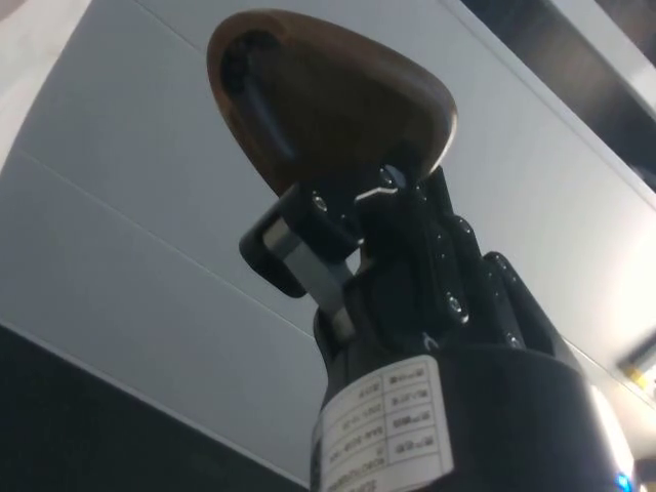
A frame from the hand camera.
Can you tell me which is farther away, the surface at [163, 391] or the surface at [162, 62]? Answer in a sentence.
=> Of the surface at [163, 391] and the surface at [162, 62], the one sitting further away is the surface at [163, 391].
Quick one: depth of the surface at [264, 383]? Round it. Answer in a sentence.
=> Along the camera's viewing axis, the surface at [264, 383] is 1.7 metres out.
Let me know the depth of the surface at [569, 230]. Round it. Answer in a sentence.
=> The range from the camera to the surface at [569, 230] is 1.5 metres.
